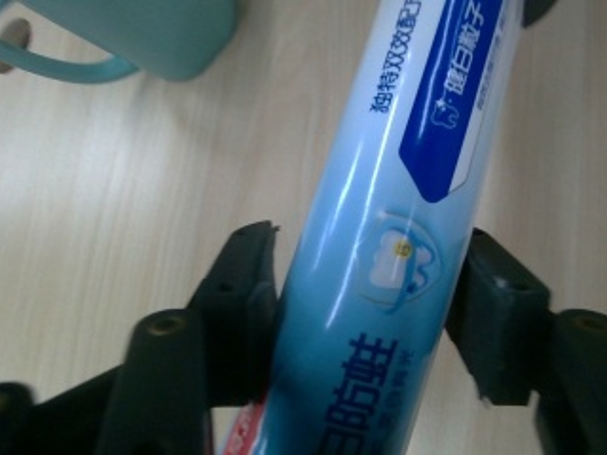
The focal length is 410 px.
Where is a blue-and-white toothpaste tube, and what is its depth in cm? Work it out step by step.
Location: (376, 264)
Endpoints: (314, 205), (462, 257)
Span in pixels = sqrt((462 - 314)^2 + (257 - 205)^2) = 157 px
True span: about 3.0 cm
Depth = focal length * true span / span in pixels = 410 * 3.0 / 157 = 7.8 cm
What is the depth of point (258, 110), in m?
0.232
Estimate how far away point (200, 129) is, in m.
0.246
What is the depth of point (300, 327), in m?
0.075
